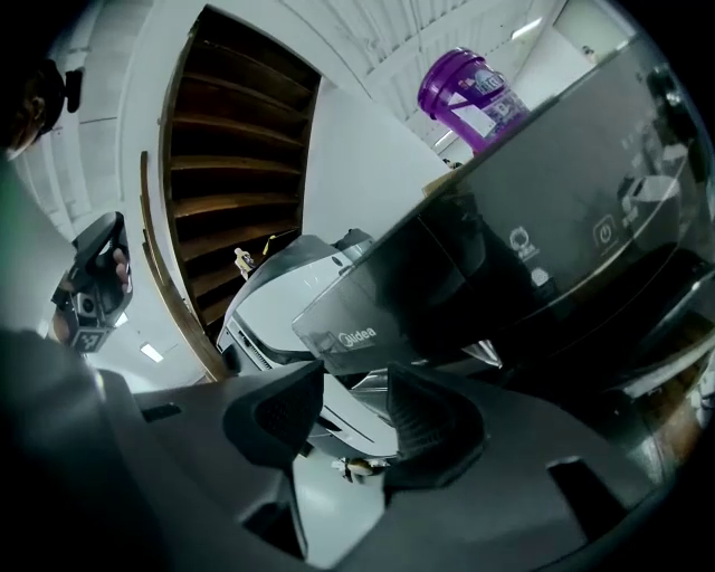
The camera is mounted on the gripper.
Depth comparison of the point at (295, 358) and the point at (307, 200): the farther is the point at (307, 200).
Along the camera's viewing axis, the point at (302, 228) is 1.80 m out.
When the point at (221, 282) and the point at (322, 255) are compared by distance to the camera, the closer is the point at (322, 255).
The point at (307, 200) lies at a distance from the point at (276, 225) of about 0.42 m.
